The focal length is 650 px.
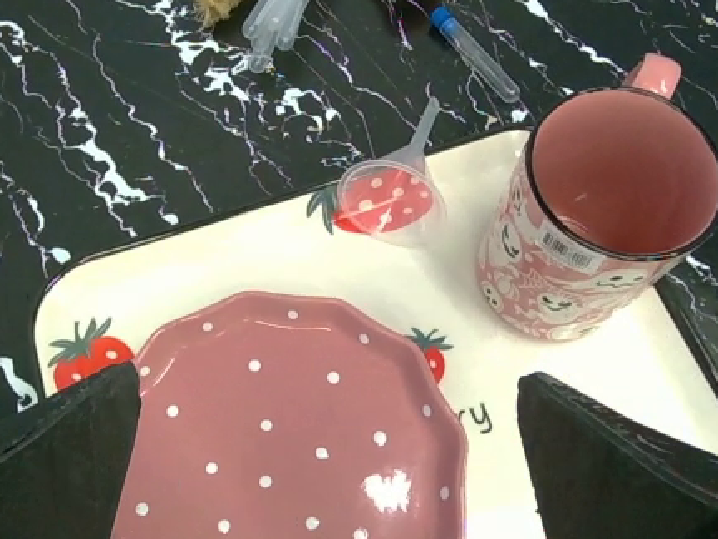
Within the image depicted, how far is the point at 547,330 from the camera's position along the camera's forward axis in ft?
1.16

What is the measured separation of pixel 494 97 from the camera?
1.464ft

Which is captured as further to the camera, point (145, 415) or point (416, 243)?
point (416, 243)

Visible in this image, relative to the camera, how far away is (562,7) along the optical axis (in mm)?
479

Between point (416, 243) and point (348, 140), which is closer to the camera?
point (416, 243)

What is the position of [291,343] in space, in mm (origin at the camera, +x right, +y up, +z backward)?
(-38, -41, -359)

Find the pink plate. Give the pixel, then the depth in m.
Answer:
(290,483), 0.329 m

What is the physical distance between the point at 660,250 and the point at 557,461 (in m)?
0.20

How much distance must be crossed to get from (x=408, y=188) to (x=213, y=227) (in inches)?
4.76

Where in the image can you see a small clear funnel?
[391,197]

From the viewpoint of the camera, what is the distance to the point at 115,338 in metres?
0.37

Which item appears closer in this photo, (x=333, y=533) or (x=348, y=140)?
(x=333, y=533)

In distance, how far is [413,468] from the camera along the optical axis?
1.094 ft

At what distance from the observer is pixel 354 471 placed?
332mm

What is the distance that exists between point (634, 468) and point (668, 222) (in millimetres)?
241

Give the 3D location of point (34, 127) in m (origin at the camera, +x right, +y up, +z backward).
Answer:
(-0.218, 0.095, -0.431)

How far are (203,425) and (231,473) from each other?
3.0 centimetres

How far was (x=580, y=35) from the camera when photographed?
469 mm

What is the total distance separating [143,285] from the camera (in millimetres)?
379
